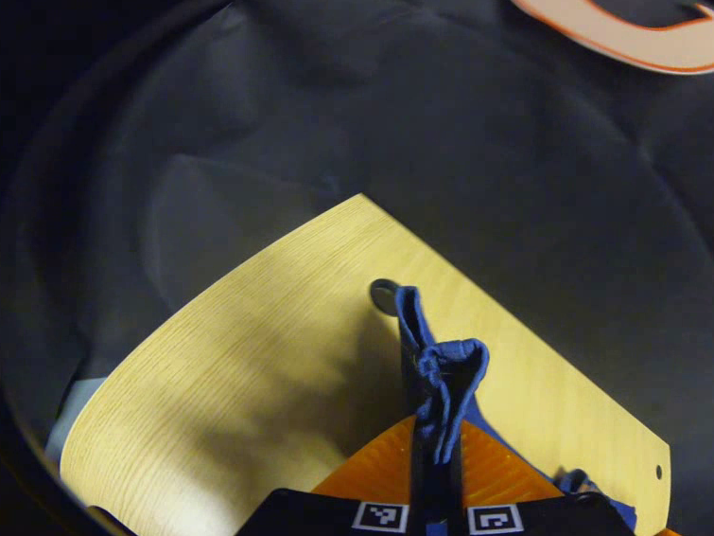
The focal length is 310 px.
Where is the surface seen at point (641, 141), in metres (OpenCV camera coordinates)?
(0.286, -0.174, 0.190)

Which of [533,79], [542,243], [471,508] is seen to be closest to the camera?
[471,508]

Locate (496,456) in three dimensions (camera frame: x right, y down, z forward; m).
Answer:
(0.046, 0.078, 0.080)

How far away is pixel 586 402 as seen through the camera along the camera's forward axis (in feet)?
1.211

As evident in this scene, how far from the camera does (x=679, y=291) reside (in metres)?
0.230

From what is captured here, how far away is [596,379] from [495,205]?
1.415 feet

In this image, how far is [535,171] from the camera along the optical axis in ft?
0.975

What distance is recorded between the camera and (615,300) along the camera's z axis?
309 mm

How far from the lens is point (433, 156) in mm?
366

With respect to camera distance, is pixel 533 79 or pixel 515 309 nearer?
pixel 533 79

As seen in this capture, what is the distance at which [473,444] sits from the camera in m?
0.092

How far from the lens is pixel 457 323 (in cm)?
38.3

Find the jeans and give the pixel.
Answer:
[444,375]

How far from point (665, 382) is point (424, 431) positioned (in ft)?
1.912

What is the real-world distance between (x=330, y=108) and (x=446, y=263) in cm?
32.8

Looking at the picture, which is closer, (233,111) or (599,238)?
(599,238)

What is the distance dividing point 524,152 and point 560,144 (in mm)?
46

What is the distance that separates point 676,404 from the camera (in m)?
0.288
